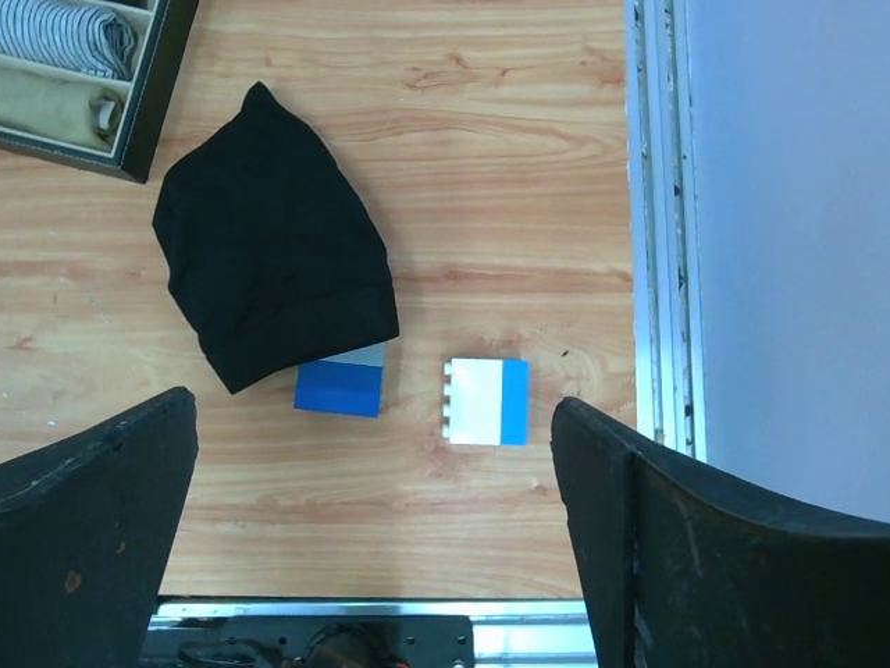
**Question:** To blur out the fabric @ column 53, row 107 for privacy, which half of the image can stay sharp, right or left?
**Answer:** right

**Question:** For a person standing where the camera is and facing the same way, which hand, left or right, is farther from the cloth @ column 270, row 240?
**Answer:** right

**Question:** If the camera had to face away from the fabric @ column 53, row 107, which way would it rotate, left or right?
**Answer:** right

